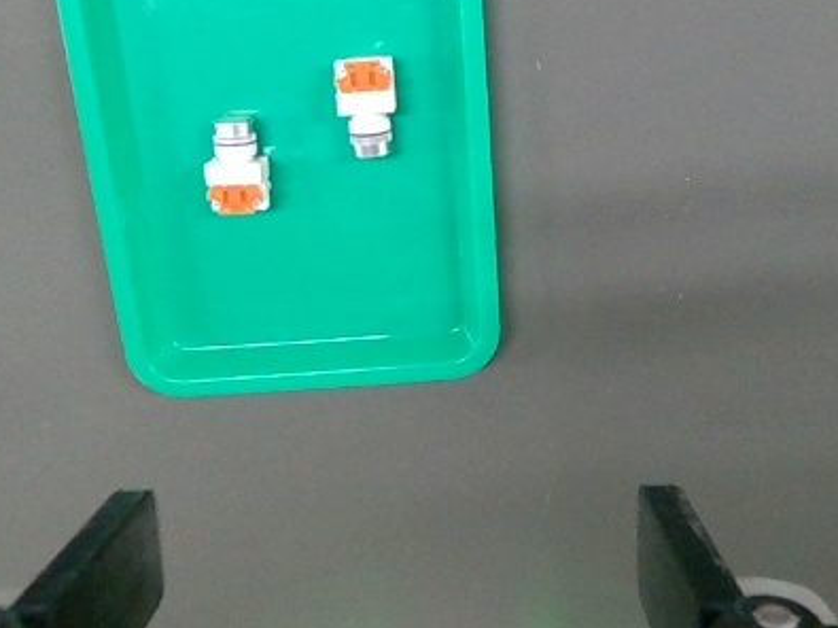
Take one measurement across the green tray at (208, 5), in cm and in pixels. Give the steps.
Physical size ≈ 26.3 cm
Opposite edges: (85, 153), (490, 125)
Size in pixels = √((490 − 85)² + (153 − 125)²) = 406 px
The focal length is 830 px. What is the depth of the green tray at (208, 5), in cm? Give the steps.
Depth = focal length × physical size ÷ size in pixels = 830 × 26.3 ÷ 406 = 53.8 cm
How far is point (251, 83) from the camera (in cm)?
54.9
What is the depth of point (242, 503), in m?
0.640
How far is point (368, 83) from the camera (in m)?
0.521
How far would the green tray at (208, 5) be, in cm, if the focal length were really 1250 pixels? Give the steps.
Depth = focal length × physical size ÷ size in pixels = 1250 × 26.3 ÷ 406 = 81.0 cm
